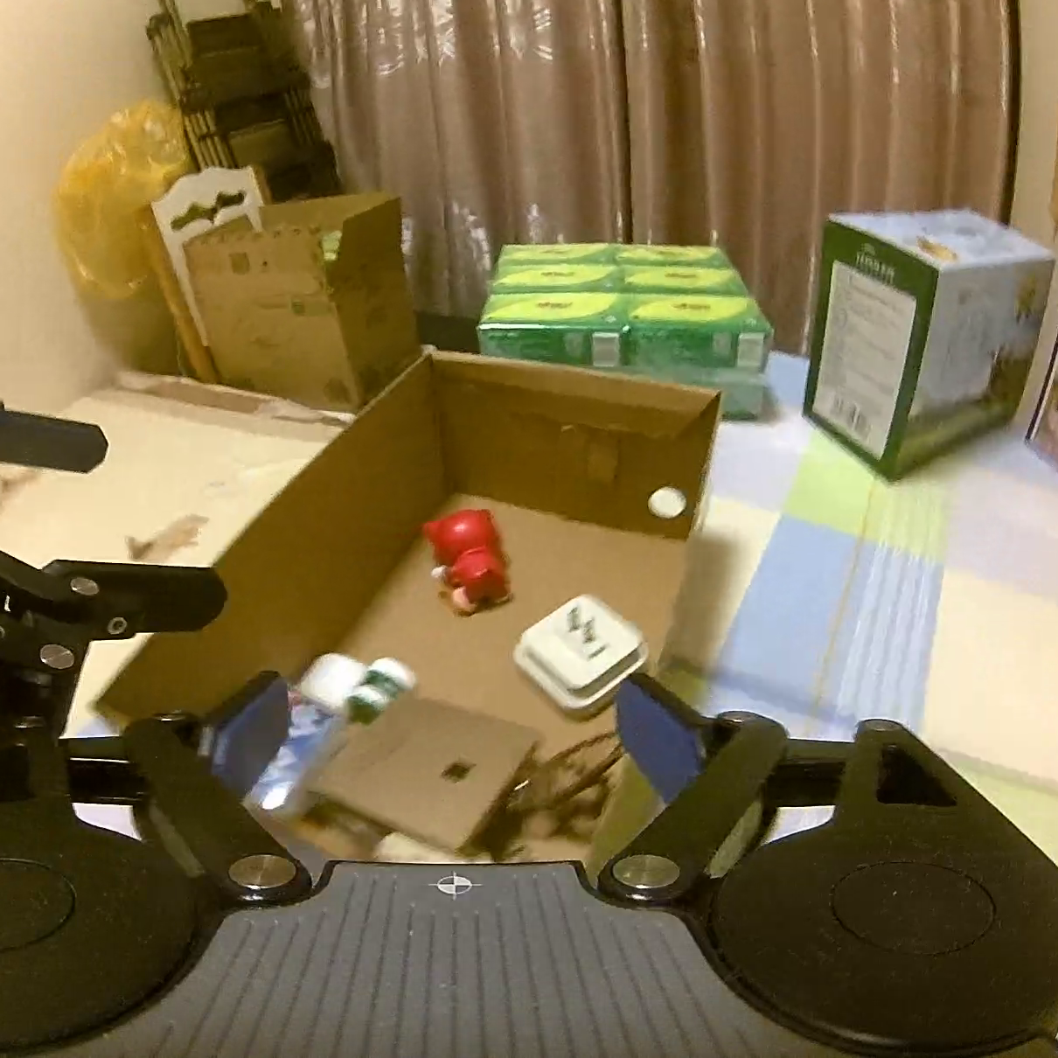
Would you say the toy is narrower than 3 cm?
no
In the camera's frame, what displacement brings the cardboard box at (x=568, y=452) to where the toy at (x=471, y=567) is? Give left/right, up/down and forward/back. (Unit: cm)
6.9 cm to the left, then 7.8 cm down, then 3.3 cm back
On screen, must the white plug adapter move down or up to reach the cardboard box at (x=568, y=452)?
up
